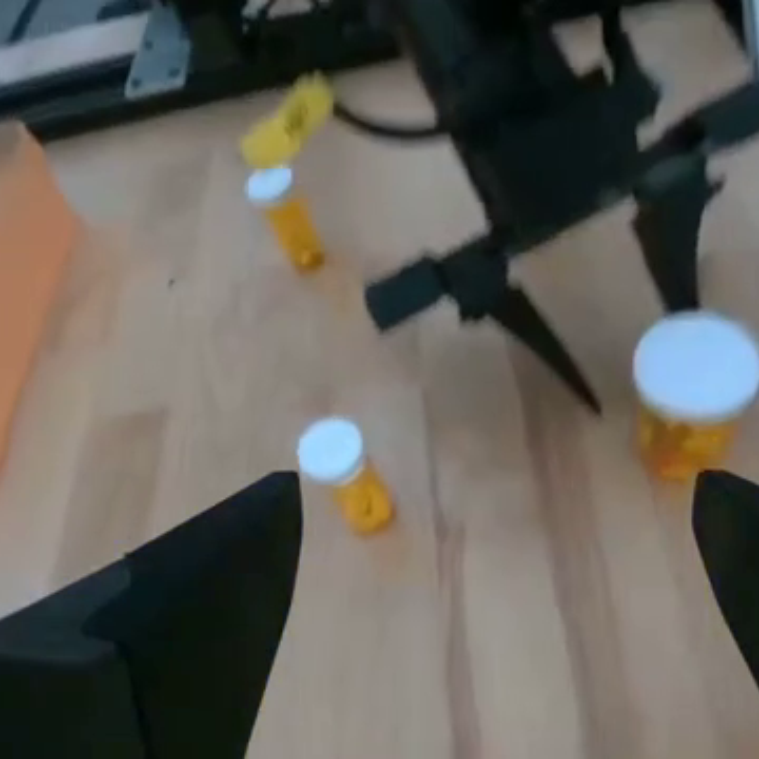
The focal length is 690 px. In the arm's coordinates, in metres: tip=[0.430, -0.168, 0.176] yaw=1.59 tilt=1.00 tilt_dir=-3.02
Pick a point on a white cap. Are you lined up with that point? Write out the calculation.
White cap: at (698, 355)
Spot straight below the gripper: (548, 724)
Gap right in the picture ≈ 0.068 m
Gap up in the picture ≈ 0.108 m
Picture right, in the arm's axes = (cos(yaw), sin(yaw)) = (cos(1.59), sin(1.59)) = (-0.019, 1.000)
Picture up, in the arm's axes = (-sin(yaw), cos(yaw)) = (-1.000, -0.019)
Move = gap right * picture right + gap up * picture up = 0.068 * (-0.019, 1.000) + 0.108 * (-1.000, -0.019) = (-0.109, 0.066) m
Goal = tip + move = (0.430, -0.168) + (-0.109, 0.066) = (0.321, -0.102) m
Distance to move = sqrt((-0.109)^2 + 0.066^2) = 0.127 m
Lined up (within 0.02 m)? 0.127 >= 0.02, so no
